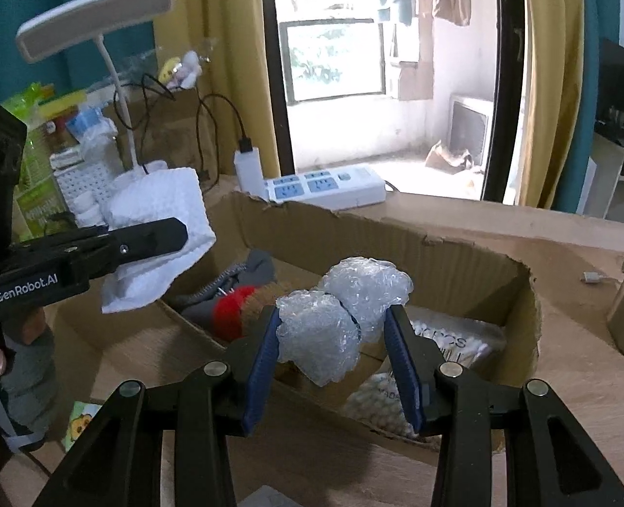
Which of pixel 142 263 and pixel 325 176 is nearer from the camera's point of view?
pixel 142 263

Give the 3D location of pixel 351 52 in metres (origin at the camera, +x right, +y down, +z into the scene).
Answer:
(0.269, -1.457, 1.816)

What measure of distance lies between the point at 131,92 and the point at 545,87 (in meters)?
0.892

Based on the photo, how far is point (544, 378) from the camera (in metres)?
0.153

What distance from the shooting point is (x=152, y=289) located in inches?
5.87

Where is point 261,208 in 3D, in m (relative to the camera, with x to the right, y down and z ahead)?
(-0.045, -0.040, 0.263)

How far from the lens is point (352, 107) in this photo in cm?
203.2

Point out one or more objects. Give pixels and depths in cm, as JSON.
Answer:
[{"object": "box", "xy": [435, 256], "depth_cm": 19.2}, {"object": "white cloth", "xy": [165, 198], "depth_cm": 15.9}, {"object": "bubble wrap", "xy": [343, 314], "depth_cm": 11.8}]

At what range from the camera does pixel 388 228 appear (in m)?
0.203

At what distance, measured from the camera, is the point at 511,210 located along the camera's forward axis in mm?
319

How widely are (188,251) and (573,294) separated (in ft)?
1.037

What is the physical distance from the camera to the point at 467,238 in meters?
0.291

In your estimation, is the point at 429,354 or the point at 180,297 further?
the point at 180,297

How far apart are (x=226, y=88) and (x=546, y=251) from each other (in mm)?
538

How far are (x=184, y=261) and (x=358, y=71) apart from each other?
2252mm

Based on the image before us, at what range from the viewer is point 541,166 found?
2.064ft

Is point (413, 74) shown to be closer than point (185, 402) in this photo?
No

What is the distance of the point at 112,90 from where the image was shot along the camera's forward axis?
426 mm
